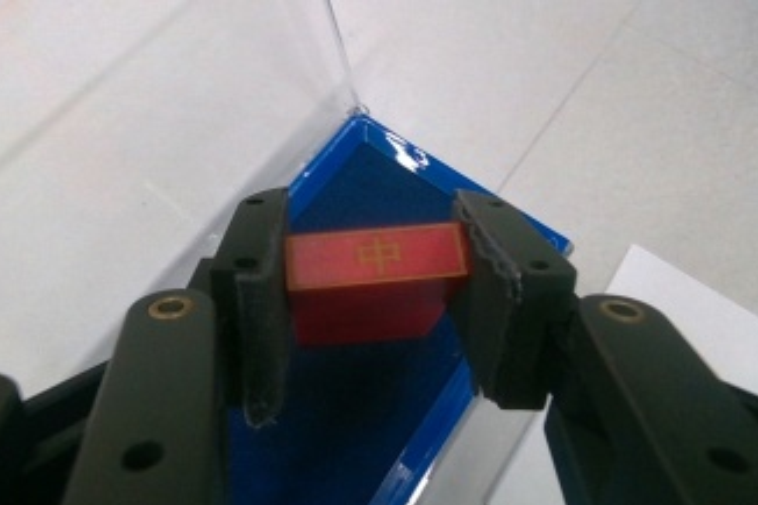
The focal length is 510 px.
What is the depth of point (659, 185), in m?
0.18
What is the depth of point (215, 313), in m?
0.08
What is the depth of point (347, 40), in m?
0.21
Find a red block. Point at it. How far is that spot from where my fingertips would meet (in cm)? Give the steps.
Where the fingertips would meet: at (357, 257), depth ≈ 10.8 cm
Red block: at (373, 278), depth ≈ 9.8 cm
Ahead = object depth - fingertip depth = 9.8 - 10.8 = -1.0 cm
Right of the fingertips ≈ 0.3 cm
Down from the fingertips ≈ 0.4 cm
Straight-line distance = √(ahead² + right² + down²) = √((-1.0)² + 0.3² + 0.4²) = 1.1 cm
